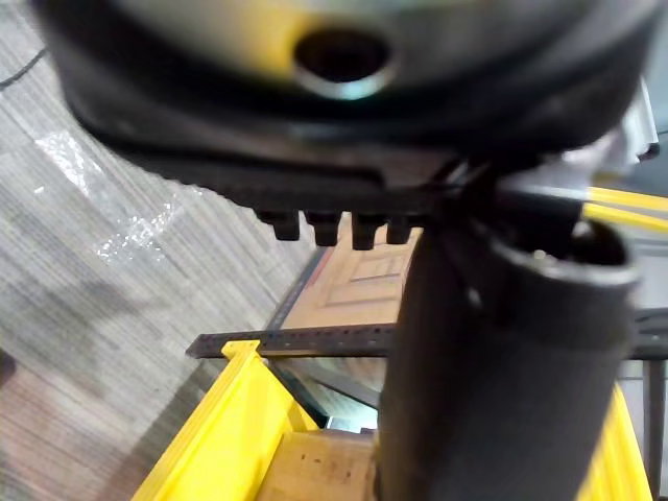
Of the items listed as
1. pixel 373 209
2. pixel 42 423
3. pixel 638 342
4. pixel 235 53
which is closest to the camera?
pixel 235 53

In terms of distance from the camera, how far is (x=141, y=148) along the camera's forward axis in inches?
1.97

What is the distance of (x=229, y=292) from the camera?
870 mm

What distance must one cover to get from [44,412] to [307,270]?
688 millimetres

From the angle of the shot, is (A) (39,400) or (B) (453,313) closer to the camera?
(B) (453,313)

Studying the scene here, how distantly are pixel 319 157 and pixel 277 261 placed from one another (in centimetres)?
102.0

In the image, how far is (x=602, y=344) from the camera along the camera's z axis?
0.045 m

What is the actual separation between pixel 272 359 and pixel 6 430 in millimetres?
428

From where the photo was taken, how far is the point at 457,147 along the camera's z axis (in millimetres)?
50

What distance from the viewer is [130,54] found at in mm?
42

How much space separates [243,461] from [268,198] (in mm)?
643

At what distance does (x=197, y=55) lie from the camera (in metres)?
0.043

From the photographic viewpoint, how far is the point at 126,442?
0.625m

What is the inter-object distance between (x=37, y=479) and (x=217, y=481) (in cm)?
30.2

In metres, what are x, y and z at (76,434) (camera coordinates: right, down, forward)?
(-0.490, 0.299, 0.562)

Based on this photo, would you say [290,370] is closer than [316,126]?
No

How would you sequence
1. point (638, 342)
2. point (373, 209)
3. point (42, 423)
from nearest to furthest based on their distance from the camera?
point (373, 209)
point (638, 342)
point (42, 423)

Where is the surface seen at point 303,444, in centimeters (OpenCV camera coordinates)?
(-8.4, 33.1, 59.4)

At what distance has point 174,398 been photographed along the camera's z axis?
0.716 m

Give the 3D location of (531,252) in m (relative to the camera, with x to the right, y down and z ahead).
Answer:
(0.030, -0.003, 0.052)

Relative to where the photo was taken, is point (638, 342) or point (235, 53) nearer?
point (235, 53)

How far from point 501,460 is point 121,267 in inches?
31.18

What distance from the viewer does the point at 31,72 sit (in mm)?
570
